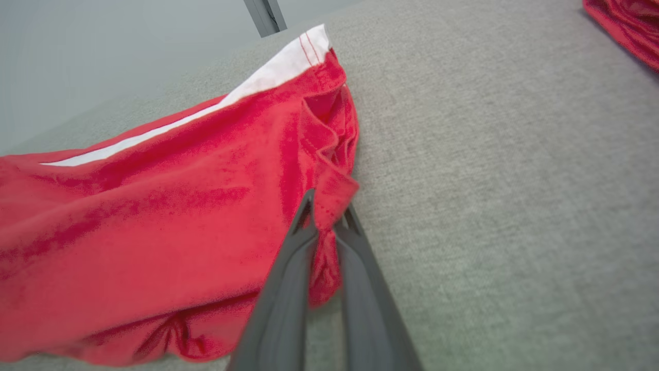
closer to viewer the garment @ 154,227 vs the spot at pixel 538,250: spot at pixel 538,250
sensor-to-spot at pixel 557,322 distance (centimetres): 7.5
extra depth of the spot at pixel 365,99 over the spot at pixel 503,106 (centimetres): 3.0
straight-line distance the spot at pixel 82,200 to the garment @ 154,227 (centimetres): 5.2
